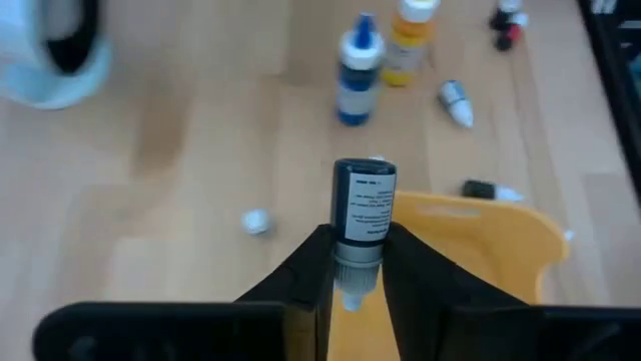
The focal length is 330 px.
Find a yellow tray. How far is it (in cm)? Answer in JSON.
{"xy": [499, 239], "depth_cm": 24.3}
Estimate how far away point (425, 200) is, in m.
0.229
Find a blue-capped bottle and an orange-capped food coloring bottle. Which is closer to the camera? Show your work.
Blue-capped bottle: at (362, 41), depth: about 23.2 cm
Orange-capped food coloring bottle: at (413, 24), depth: about 26.0 cm
Compare the depths: 23.2 < 26.0
Closer to the camera: blue-capped bottle
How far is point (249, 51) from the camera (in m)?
0.348
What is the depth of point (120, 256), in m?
0.278
